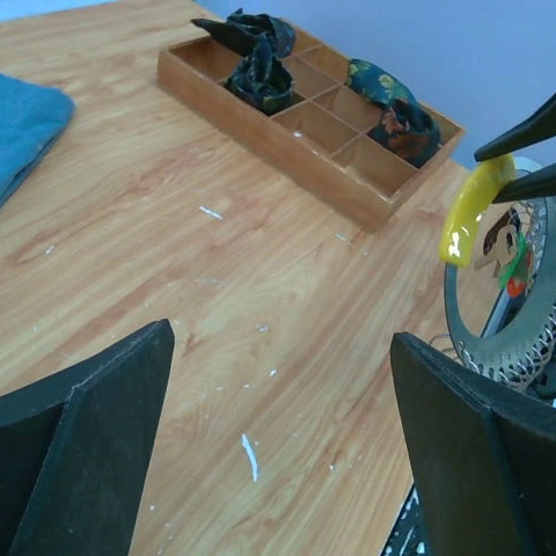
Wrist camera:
(1) If this photo were mirrored left to right, would the yellow tag at column 491, row 174 end up on the right half?
A) no B) yes
Solution: A
(2) Suppose the picture is shown in a mirror. Does the yellow tag at column 491, row 174 then appear on the right?
A) no B) yes
Solution: A
